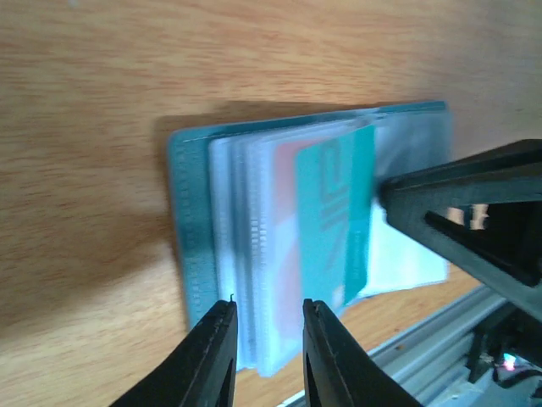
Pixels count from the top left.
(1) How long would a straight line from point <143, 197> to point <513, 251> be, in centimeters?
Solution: 15.1
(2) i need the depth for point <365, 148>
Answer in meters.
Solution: 0.141
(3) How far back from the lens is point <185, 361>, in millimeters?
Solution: 61
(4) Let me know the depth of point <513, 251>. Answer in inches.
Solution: 5.5
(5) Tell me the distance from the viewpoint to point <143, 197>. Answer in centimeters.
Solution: 10.3
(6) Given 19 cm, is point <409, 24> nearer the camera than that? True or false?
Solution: true
